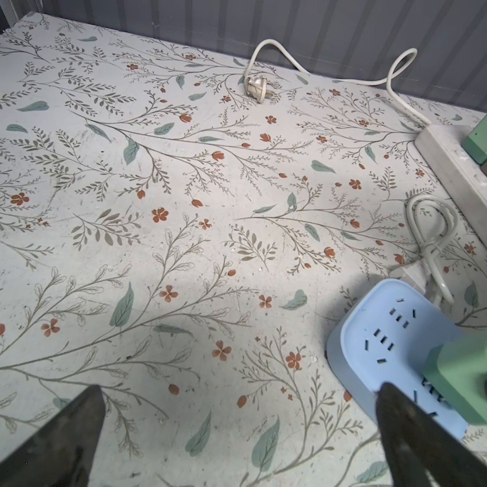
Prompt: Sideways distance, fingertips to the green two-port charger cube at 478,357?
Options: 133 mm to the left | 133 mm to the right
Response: 133 mm to the right

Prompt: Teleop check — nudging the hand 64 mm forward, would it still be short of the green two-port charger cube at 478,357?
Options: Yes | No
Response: No

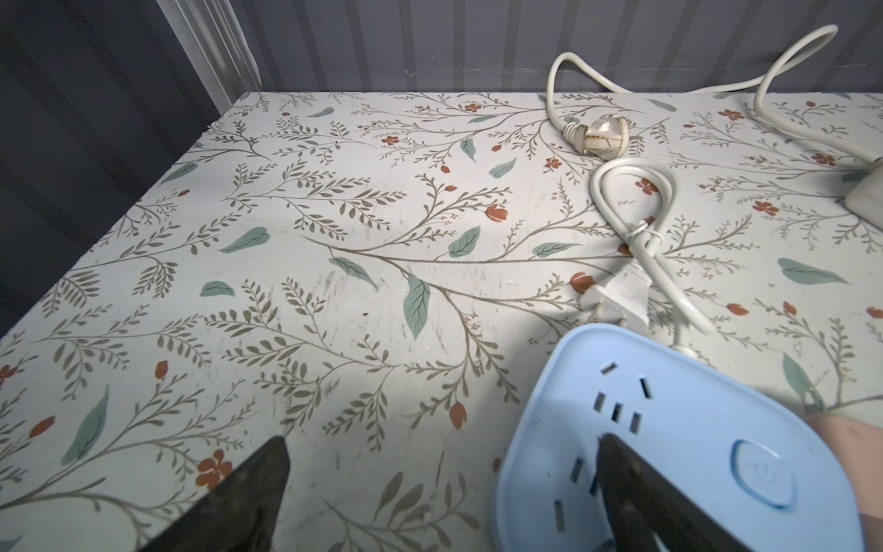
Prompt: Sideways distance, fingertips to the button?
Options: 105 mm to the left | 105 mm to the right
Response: 105 mm to the right

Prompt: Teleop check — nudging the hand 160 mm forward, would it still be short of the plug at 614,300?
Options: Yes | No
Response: No

